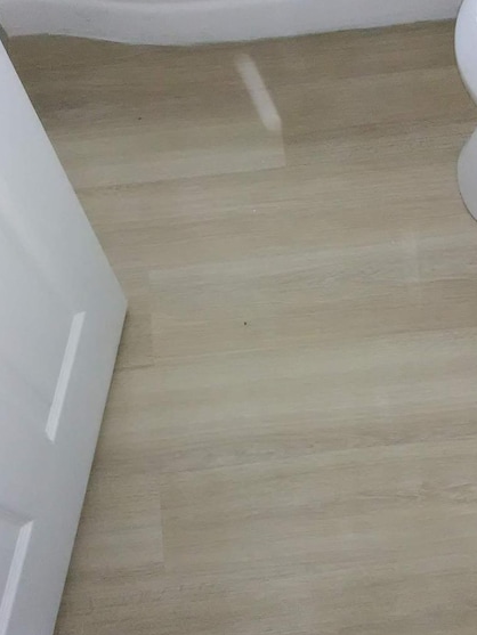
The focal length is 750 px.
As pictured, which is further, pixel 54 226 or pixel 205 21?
pixel 205 21

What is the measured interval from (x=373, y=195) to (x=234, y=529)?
2.14 ft

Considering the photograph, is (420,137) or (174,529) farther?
(420,137)

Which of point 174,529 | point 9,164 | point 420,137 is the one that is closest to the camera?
point 9,164

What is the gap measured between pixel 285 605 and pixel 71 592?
33cm

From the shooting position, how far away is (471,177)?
129 centimetres

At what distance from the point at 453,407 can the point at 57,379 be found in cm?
62

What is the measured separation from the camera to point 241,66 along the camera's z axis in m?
1.54

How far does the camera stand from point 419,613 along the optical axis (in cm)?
108

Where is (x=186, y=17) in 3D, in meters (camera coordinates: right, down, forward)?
(-0.10, -0.60, 1.52)

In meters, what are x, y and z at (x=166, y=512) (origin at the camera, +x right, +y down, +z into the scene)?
(-0.11, 0.31, 1.17)

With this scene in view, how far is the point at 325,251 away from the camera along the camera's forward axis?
134cm

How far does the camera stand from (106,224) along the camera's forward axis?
1.41 meters

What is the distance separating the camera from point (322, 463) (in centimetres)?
118

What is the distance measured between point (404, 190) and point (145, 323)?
0.53 meters

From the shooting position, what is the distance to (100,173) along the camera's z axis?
1.46m

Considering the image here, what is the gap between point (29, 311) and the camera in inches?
35.9

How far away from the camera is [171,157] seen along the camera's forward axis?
4.78 ft

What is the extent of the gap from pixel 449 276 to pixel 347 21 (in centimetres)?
61

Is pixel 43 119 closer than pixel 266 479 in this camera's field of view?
No

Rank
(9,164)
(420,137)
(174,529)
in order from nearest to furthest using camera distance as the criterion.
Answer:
1. (9,164)
2. (174,529)
3. (420,137)

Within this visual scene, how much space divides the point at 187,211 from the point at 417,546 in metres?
0.72

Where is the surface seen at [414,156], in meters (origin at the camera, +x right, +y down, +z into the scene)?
(0.33, -0.30, 1.40)
